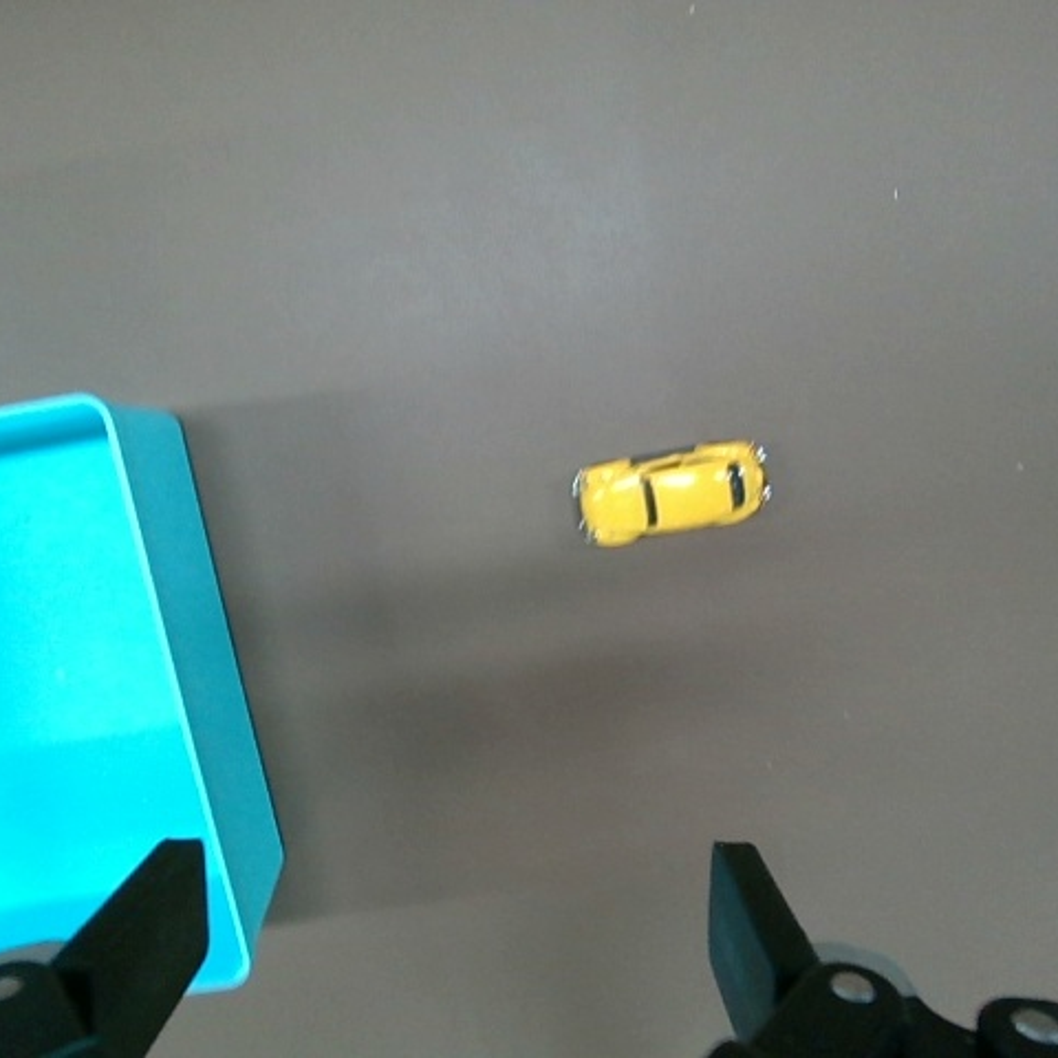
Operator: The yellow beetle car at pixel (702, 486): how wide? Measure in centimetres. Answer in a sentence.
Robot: The breadth of the yellow beetle car at pixel (702, 486) is about 4.6cm.
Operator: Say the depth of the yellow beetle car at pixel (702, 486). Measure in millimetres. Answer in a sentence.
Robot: From the viewpoint of this photo, the yellow beetle car at pixel (702, 486) is 471mm away.
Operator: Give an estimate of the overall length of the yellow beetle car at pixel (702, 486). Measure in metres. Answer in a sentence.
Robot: The estimated length of the yellow beetle car at pixel (702, 486) is 0.106m.
